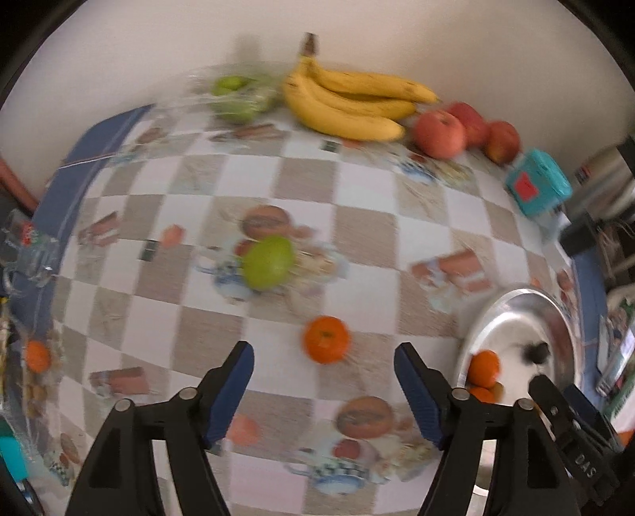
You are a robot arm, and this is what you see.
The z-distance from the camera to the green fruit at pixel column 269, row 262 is 18.8 centimeters.
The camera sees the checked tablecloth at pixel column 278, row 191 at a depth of 24.5 centimeters.
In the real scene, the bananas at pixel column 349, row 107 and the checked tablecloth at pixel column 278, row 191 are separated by 16.0 centimeters, point to point.
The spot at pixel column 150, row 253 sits 21.6 centimeters from the camera.
